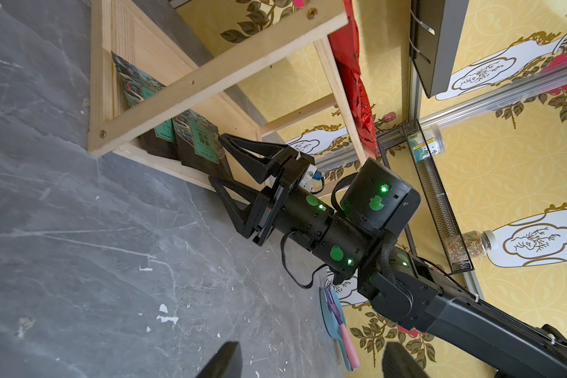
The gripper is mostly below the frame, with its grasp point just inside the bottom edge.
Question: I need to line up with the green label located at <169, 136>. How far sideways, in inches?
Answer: left 5.8 inches

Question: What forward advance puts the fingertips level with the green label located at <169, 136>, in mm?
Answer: 210 millimetres

